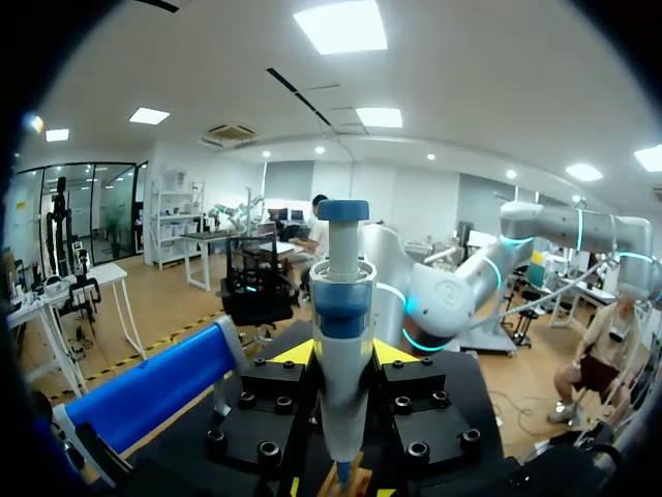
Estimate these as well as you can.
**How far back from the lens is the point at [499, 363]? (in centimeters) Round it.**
around 154 centimeters

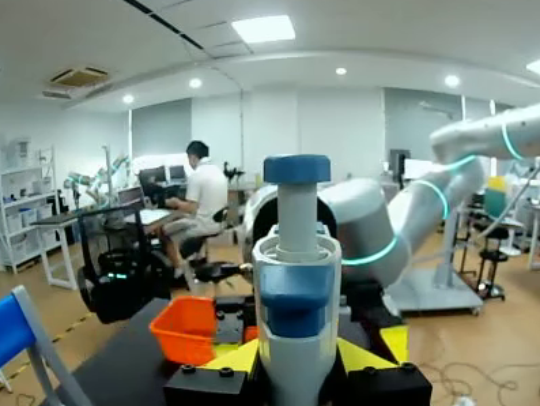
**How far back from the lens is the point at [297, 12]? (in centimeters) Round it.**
around 244 centimeters

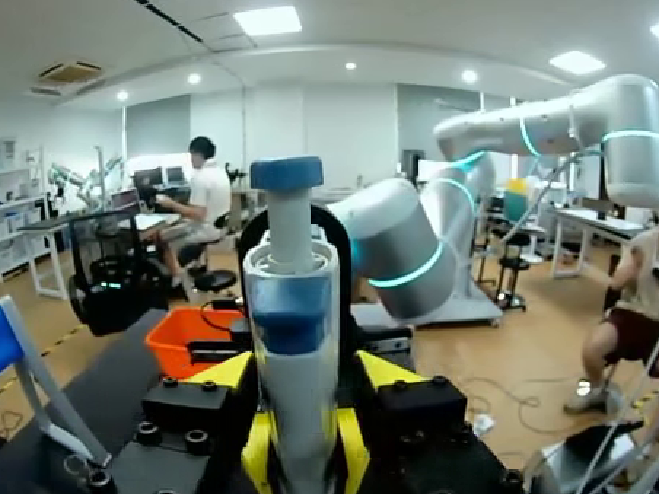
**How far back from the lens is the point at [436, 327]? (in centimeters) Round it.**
around 213 centimeters

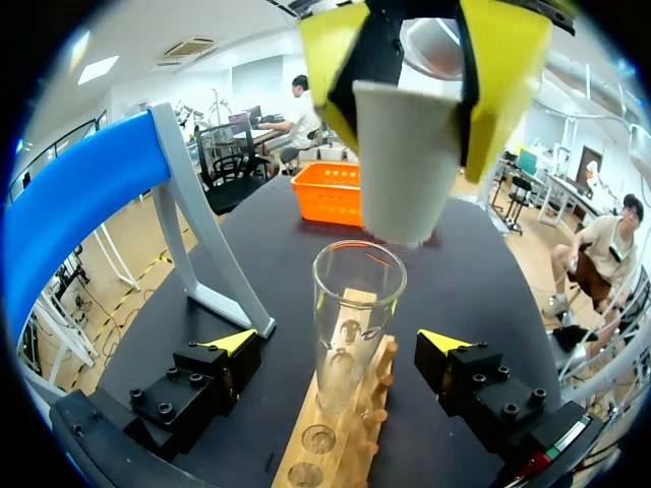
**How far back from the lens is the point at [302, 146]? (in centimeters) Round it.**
around 224 centimeters

